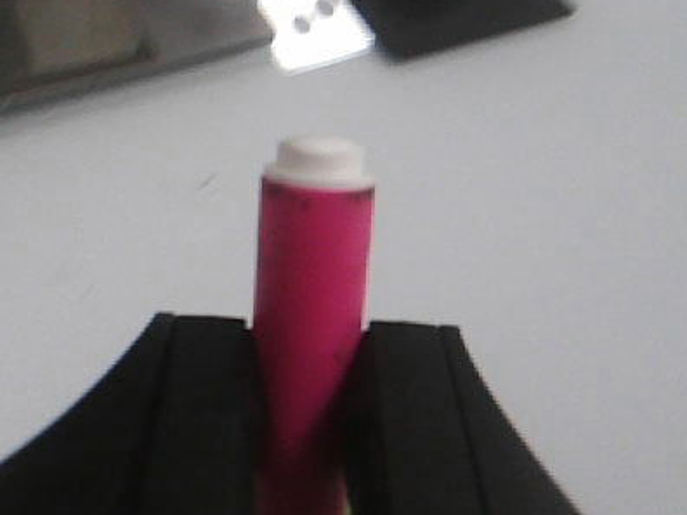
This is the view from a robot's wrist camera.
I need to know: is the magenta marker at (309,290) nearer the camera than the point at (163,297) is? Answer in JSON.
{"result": true}

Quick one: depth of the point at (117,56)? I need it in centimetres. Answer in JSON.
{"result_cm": 50}

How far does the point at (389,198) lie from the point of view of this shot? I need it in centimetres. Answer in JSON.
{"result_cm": 48}

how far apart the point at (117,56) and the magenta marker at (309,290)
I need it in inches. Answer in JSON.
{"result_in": 17}

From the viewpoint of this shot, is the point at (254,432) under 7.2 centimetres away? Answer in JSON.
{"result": false}

